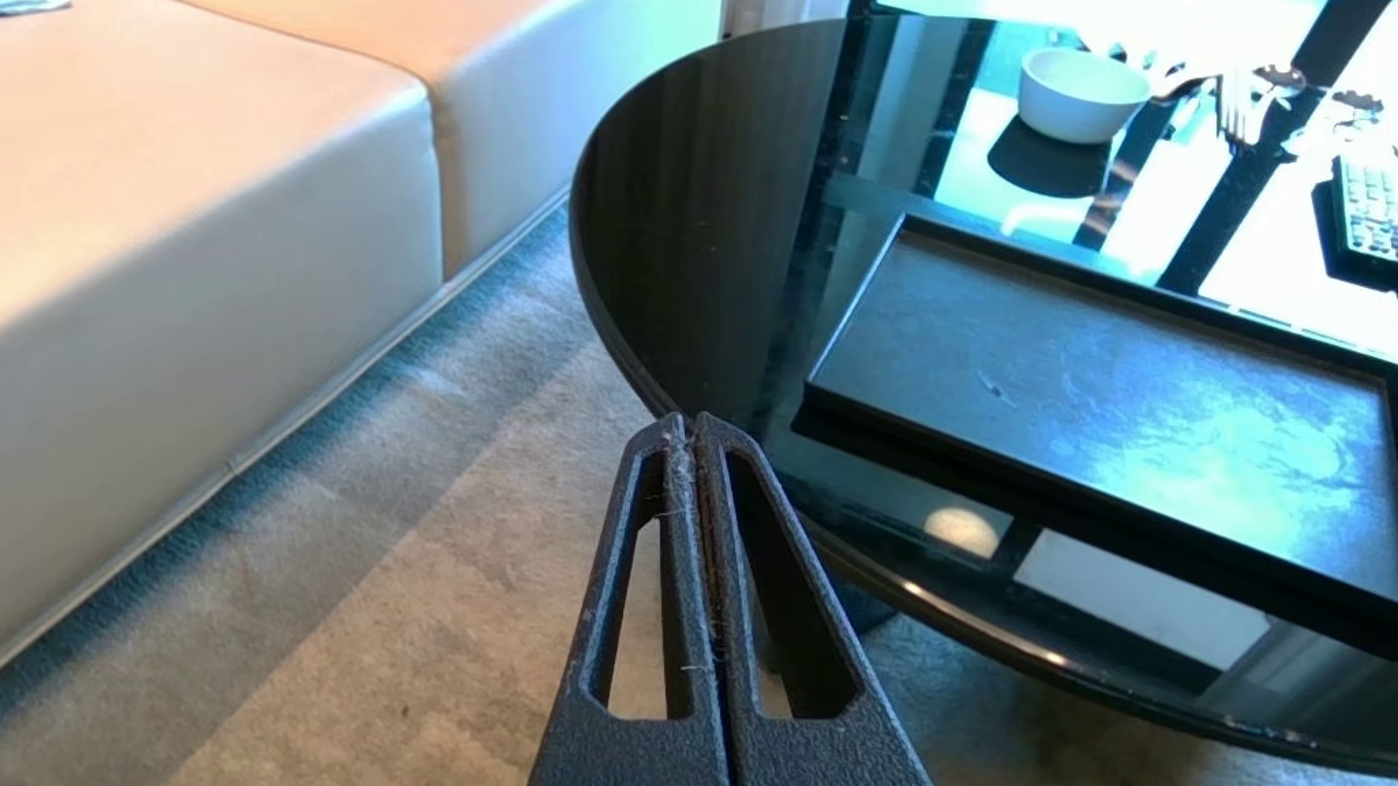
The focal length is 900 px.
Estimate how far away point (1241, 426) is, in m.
0.562
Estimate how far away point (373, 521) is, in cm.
105.4
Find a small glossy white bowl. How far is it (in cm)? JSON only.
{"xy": [1082, 89], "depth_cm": 86.7}
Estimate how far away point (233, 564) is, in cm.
100.1
